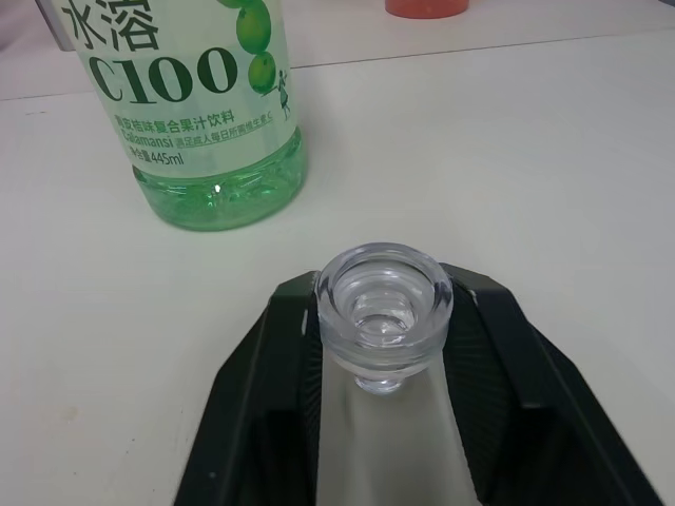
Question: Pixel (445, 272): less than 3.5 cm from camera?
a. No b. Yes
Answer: a

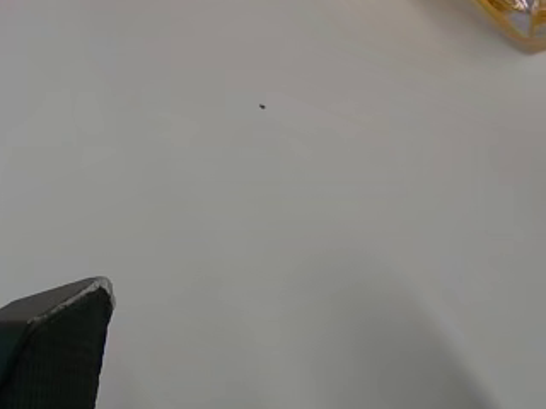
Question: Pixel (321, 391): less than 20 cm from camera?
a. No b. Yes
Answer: b

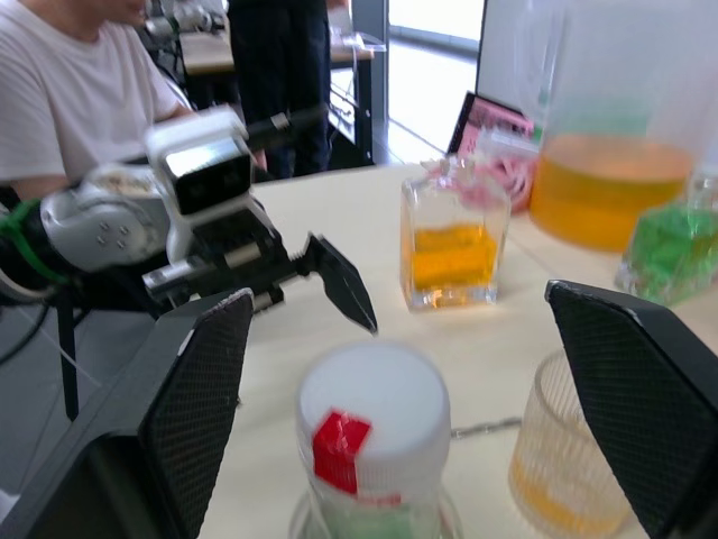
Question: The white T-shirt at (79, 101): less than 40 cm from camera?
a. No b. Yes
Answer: a

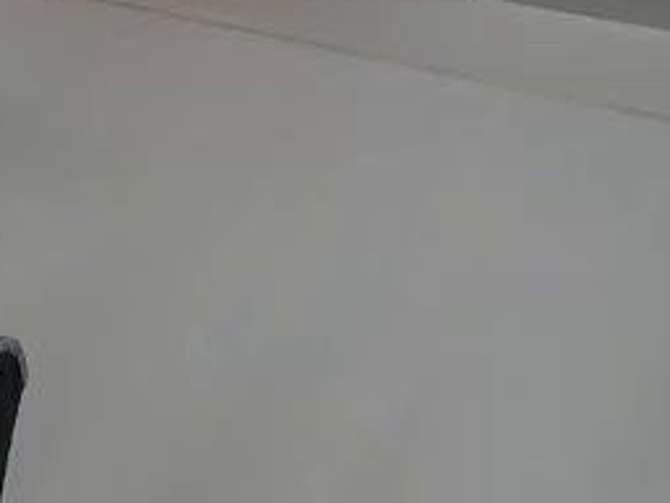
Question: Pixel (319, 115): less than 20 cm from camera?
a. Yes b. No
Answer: b

